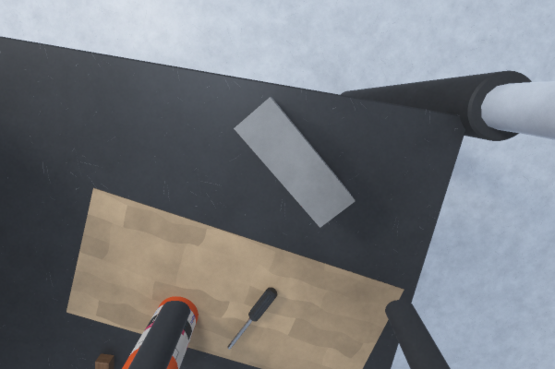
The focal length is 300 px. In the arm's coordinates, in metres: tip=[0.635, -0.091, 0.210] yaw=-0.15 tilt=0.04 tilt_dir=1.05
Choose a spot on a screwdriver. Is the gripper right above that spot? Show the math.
Screwdriver: at (257, 311)
Spot straight below the gripper: (282, 176)
Gap right in the image ≈ -0.041 m
Gap up in the image ≈ -0.228 m
Image right, in the arm's axes = (cos(yaw), sin(yaw)) = (cos(-0.15), sin(-0.15)) = (0.989, -0.149)
Image up, in the arm's axes = (-sin(yaw), cos(yaw)) = (0.149, 0.989)
Move = gap right × image right + gap up × image up = -0.041 × (0.989, -0.149) + (-0.228) × (0.149, 0.989) = (-0.075, -0.219) m
Target = tip + move = (0.635, -0.091) + (-0.075, -0.219) = (0.560, -0.310) m
Length of the move = √((-0.075)² + (-0.219)²) = 0.231 m
Lined up (within 0.02 m)? 0.231 ≥ 0.02, so no
